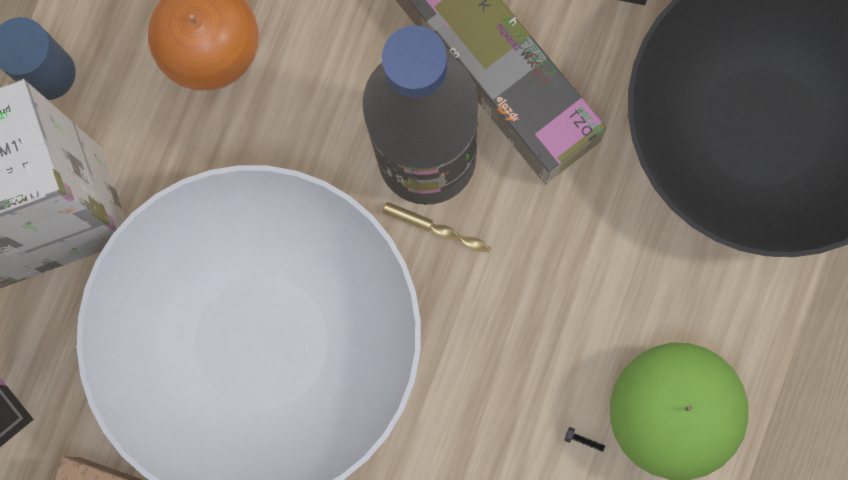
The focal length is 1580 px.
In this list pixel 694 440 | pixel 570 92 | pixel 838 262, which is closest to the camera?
pixel 694 440

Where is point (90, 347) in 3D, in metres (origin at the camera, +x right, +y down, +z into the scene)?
(-0.189, 0.061, 0.893)

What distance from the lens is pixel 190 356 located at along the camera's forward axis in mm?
937

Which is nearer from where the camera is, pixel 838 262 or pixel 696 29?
pixel 696 29

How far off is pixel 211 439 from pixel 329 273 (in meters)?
0.12

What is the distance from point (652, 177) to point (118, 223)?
30.9 cm

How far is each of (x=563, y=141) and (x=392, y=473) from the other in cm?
21.8

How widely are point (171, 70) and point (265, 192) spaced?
90 mm

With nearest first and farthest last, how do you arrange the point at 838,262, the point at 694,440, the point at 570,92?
the point at 694,440 < the point at 570,92 < the point at 838,262

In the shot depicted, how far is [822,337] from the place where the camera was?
5.503 ft

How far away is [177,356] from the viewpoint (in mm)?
936

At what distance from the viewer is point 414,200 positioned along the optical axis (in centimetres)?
94.1

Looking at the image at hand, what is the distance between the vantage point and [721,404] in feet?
2.83

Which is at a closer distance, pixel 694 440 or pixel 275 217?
pixel 694 440

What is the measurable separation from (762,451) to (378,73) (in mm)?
987

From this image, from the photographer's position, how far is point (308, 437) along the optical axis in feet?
3.02

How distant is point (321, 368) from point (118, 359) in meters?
0.12

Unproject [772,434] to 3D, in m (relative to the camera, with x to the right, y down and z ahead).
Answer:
(0.367, 0.205, 1.664)

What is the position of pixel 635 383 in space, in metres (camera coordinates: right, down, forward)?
(0.117, 0.079, 0.873)

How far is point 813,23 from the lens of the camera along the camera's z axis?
3.075 feet

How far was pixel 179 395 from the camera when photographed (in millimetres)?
929

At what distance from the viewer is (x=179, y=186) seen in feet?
2.94

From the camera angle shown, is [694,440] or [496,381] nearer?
[694,440]
